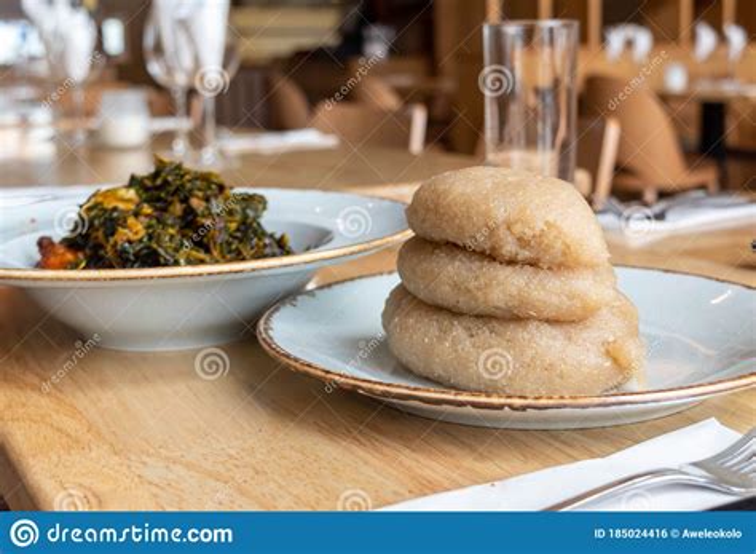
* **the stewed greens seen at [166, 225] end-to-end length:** 143 millimetres
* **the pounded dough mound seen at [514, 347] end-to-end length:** 123 millimetres
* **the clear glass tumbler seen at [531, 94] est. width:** 67 millimetres
